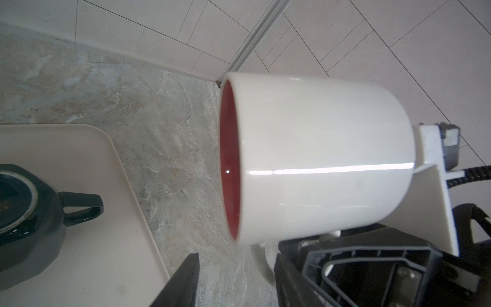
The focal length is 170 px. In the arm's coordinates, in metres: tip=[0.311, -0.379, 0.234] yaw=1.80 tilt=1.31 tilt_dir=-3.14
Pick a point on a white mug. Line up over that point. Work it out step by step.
White mug: pixel (317, 155)
Spot straight below the gripper: (238, 257)
Offset right in the image ~ -0.012 m, ignoring height (the point only appears right of the landing spot because of the viewpoint)
Offset up in the image ~ 0.019 m
Image right, in the arm's axes = (cos(yaw), sin(yaw)) = (cos(1.80), sin(1.80)) = (-0.227, 0.974)
Image up, in the arm's axes = (-sin(yaw), cos(yaw)) = (-0.974, -0.227)
Move = offset right * image right + offset up * image up = -0.012 * (-0.227, 0.974) + 0.019 * (-0.974, -0.227) = (-0.016, -0.016) m
Target = tip + move = (0.311, -0.379) + (-0.016, -0.016) = (0.295, -0.395) m
Distance to move = sqrt((-0.016)**2 + (-0.016)**2) = 0.023 m
Lined up already (within 0.02 m)? 0.023 >= 0.02, so no
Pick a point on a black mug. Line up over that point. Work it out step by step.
Black mug: pixel (46, 220)
Spot straight below the gripper: (238, 257)
Offset right in the image ~ -0.102 m
Offset up in the image ~ 0.033 m
Image right, in the arm's axes = (cos(yaw), sin(yaw)) = (cos(1.80), sin(1.80)) = (-0.227, 0.974)
Image up, in the arm's axes = (-sin(yaw), cos(yaw)) = (-0.974, -0.227)
Move = offset right * image right + offset up * image up = -0.102 * (-0.227, 0.974) + 0.033 * (-0.974, -0.227) = (-0.009, -0.107) m
Target = tip + move = (0.311, -0.379) + (-0.009, -0.107) = (0.302, -0.486) m
Distance to move = sqrt((-0.009)**2 + (-0.107)**2) = 0.107 m
Lined up already (within 0.02 m)? 0.107 >= 0.02, so no
